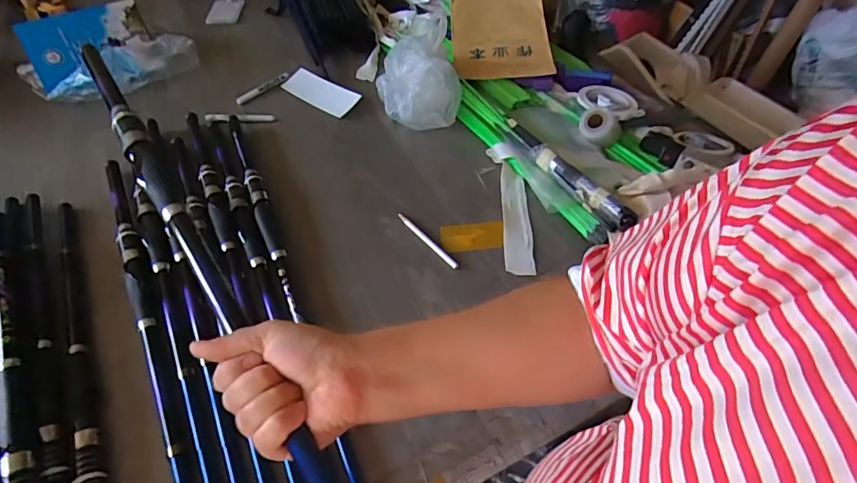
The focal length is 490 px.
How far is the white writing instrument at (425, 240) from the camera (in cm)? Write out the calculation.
Edges: (398, 213), (458, 268)
True size ≈ 11.6 cm
Size in the image = √((458 - 398)² + (268 - 213)²) = 81 px
Depth = focal length × true size / size in the image = 490 × 11.6 / 81 = 70.2 cm
